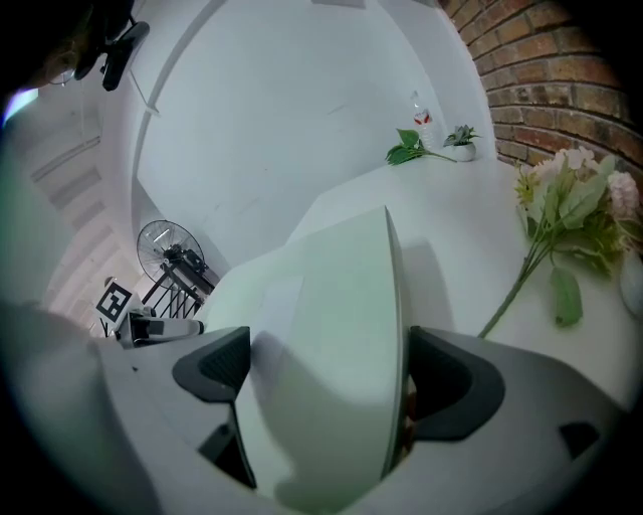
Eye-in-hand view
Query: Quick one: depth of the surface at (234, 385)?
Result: 0.063m
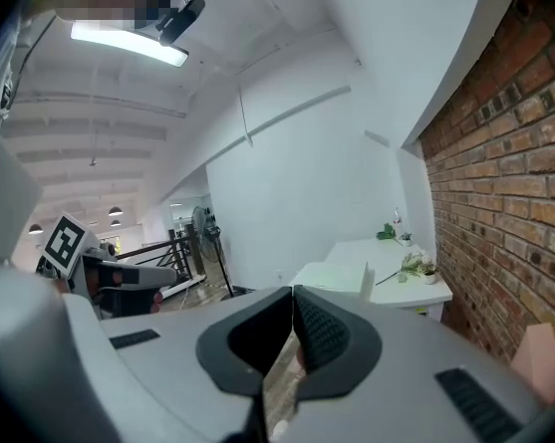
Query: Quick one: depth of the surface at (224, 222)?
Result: 2.320m
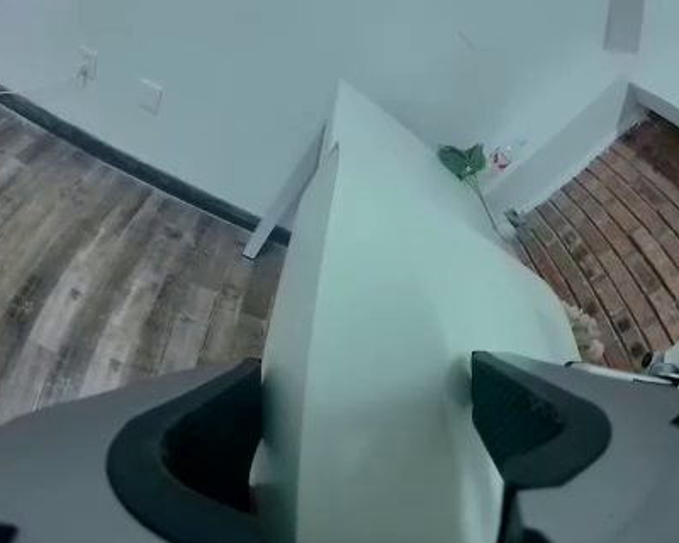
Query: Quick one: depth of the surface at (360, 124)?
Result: 0.436m
